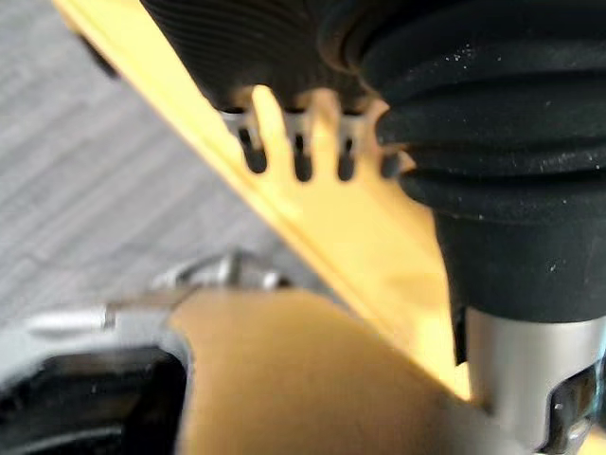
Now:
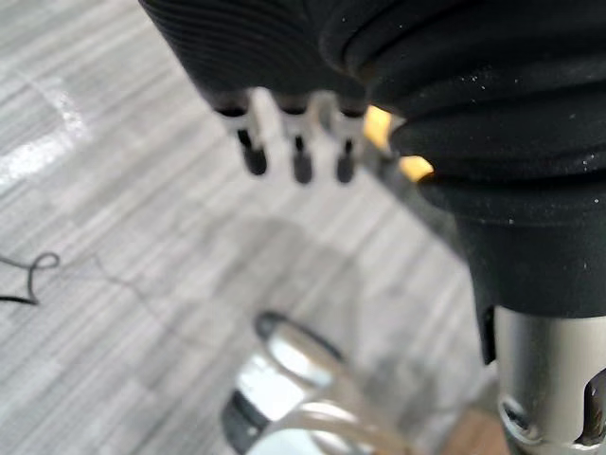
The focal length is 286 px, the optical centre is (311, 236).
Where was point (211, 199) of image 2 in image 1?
[42, 230]
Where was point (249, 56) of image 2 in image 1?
on the gripper
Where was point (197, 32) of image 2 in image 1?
on the gripper
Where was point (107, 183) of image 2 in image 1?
out of view
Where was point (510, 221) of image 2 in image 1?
on the gripper
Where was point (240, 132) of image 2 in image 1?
on the gripper
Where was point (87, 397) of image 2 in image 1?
out of view
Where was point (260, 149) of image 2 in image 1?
on the gripper
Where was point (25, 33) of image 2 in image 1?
out of view
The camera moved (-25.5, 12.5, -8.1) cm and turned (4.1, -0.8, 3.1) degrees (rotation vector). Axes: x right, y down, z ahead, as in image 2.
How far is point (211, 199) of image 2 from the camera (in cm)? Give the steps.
Match in image 1: (42, 230)
Lens distortion: small
Without the rotation = (42, 230) rotated by (-4.1, 0.8, -3.1) degrees = (49, 265)
Parallax in x = 49 - 211 = -162 px
Pixels from centre = 49 - 311 = -262 px
Depth = (focal length * move right - pixels from centre * move ahead) / parallax = (286 * (-25.5) - (-262) * (-8.1)) / (-162) = (-7293 - 2122.2) / (-162) = -9415.2 / (-162) = 58.1 cm
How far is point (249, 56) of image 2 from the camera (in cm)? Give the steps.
Match in image 1: it moves with the camera, so can't triangulate
Depth by eye: about 7.5 cm
